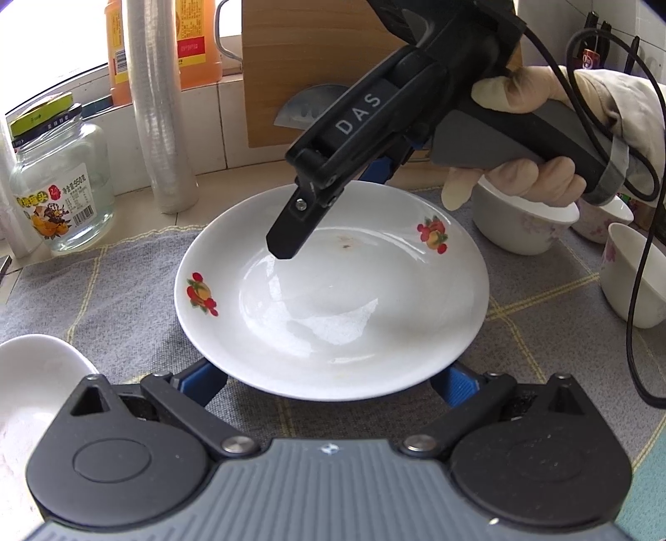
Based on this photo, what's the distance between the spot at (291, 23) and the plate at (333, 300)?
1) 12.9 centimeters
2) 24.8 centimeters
2) 24.8 centimeters
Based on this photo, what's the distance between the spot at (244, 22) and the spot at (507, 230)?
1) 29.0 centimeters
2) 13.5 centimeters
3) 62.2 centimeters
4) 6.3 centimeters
1) 29.0 centimeters
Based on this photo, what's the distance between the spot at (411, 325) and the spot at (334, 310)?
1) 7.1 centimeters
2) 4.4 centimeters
2) 4.4 centimeters
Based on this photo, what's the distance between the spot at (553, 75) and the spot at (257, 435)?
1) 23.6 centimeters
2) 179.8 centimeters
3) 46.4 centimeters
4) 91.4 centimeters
1) 23.6 centimeters
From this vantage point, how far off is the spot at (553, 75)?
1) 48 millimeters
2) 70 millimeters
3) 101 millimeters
3) 101 millimeters
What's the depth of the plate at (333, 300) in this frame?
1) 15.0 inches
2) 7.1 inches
2) 7.1 inches
